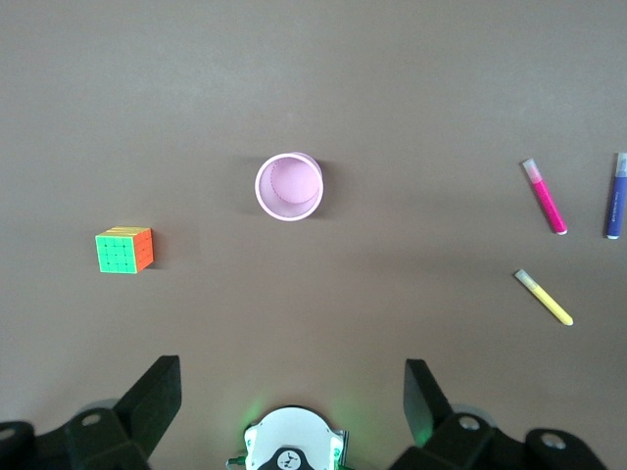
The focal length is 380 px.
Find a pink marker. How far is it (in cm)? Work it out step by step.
Location: (530, 165)
Edge pixels: (527, 160), (563, 234)
Size in the image = sqrt((563 - 527)^2 + (234 - 160)^2) = 82 px
Physical size ≈ 13.1 cm
Distance = focal length * physical size / size in the image = 380 * 13.1 / 82 = 60.7 cm
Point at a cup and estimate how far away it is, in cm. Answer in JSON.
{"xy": [288, 181], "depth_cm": 58.6}
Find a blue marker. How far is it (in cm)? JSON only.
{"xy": [612, 224], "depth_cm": 57.9}
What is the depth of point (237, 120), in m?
0.573
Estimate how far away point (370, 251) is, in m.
0.617
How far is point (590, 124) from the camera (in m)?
0.550
